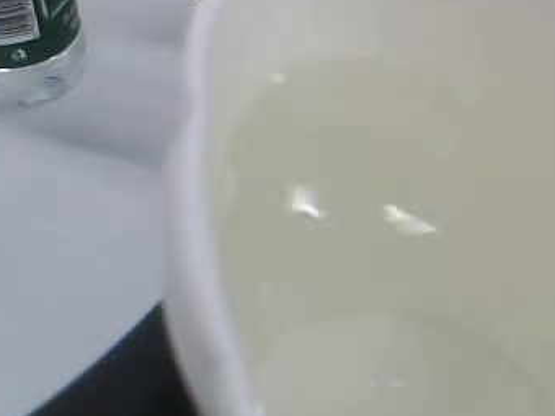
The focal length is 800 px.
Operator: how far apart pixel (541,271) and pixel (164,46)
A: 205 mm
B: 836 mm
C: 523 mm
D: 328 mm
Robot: D
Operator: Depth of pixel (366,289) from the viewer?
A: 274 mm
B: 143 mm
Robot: B
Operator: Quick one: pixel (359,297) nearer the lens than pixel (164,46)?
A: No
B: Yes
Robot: B
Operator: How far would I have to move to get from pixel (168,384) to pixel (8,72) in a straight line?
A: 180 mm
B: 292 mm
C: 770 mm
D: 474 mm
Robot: B
